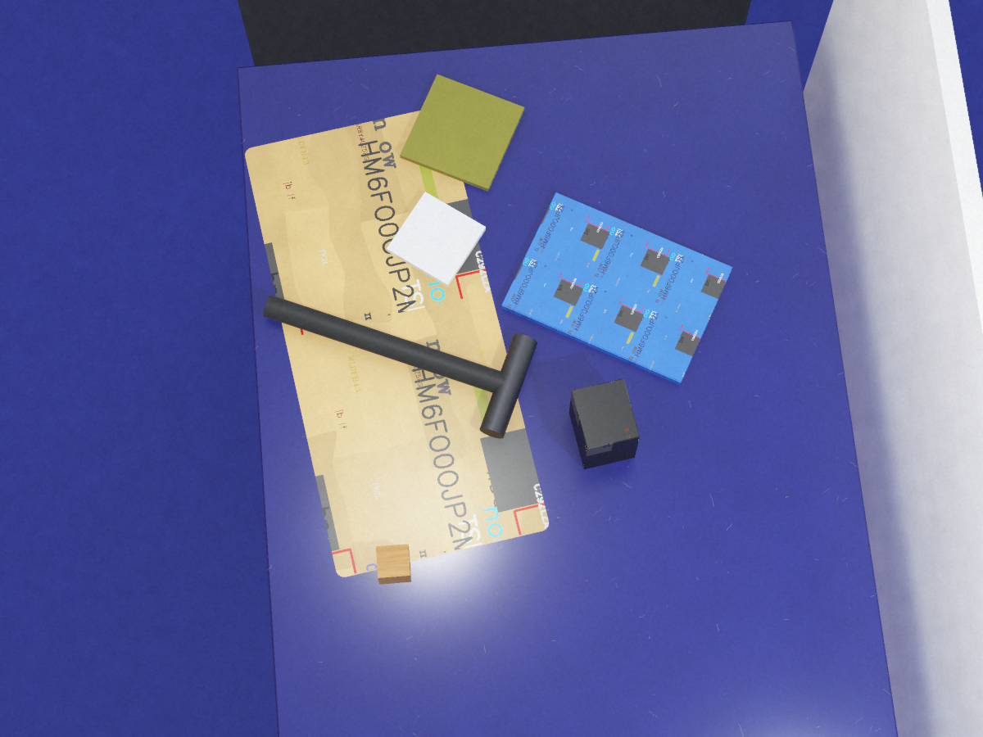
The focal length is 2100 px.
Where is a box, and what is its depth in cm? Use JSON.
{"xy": [604, 423], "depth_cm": 212.8}
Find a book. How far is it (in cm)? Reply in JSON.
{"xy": [617, 288], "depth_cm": 224.8}
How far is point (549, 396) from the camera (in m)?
2.224
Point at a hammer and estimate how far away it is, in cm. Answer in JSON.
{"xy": [422, 357], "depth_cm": 221.1}
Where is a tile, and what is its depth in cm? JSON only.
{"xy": [462, 133], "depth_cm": 230.4}
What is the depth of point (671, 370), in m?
2.221
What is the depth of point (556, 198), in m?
2.279
